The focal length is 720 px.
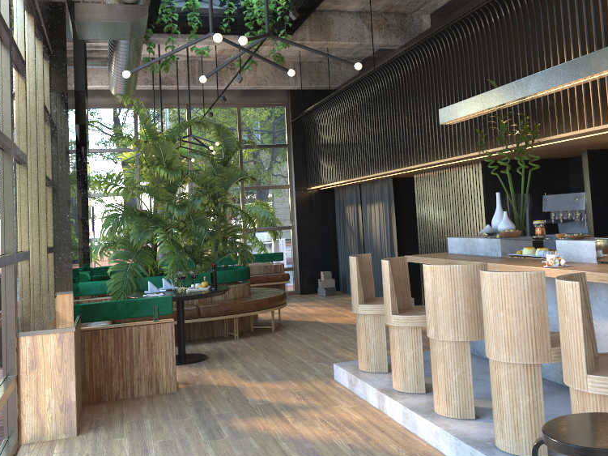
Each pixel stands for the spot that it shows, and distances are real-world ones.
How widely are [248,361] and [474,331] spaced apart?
3750 mm

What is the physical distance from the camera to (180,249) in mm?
9736

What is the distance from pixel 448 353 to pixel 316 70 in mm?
9749

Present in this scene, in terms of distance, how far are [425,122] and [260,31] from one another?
2391mm

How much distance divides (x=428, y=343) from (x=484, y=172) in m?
2.12

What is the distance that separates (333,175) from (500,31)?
6014mm

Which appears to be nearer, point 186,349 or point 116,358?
point 116,358

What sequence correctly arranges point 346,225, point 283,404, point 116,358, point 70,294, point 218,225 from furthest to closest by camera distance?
point 346,225, point 218,225, point 116,358, point 283,404, point 70,294

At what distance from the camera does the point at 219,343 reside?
9.18 m

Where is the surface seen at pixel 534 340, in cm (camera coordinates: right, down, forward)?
(121, 59, 377)

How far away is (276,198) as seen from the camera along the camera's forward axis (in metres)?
14.3

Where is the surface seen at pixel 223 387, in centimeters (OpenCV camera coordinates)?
(-71, 142, 671)

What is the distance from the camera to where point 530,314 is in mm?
3777

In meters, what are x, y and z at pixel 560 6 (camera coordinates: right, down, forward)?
(2.21, -1.90, 5.92)

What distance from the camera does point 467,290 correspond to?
4.55 meters

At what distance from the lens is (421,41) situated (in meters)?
7.57

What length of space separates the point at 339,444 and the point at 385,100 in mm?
6070

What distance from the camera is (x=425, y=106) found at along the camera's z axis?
28.3 ft

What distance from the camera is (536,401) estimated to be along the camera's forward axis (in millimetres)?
3815

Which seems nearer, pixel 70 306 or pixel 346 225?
pixel 70 306

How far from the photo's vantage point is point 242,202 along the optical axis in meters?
14.1

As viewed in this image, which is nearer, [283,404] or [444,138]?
[283,404]

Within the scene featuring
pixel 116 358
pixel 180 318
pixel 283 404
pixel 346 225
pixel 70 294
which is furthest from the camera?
pixel 346 225
